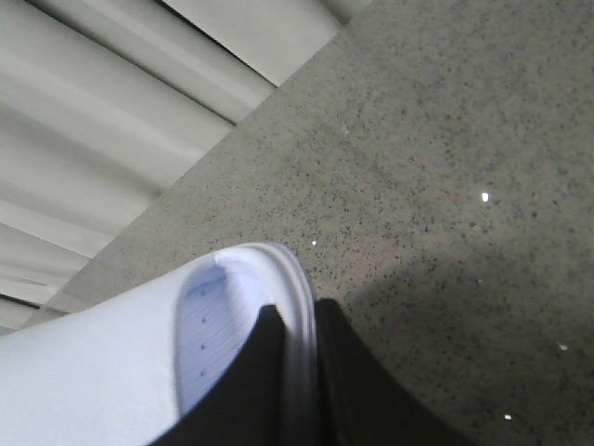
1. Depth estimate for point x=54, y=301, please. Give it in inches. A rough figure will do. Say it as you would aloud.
Thirty-two inches.
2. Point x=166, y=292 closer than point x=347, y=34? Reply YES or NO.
YES.
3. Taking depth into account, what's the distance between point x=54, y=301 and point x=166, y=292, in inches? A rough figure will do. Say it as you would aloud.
Thirty-one inches.
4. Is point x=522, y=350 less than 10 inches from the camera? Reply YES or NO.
YES.
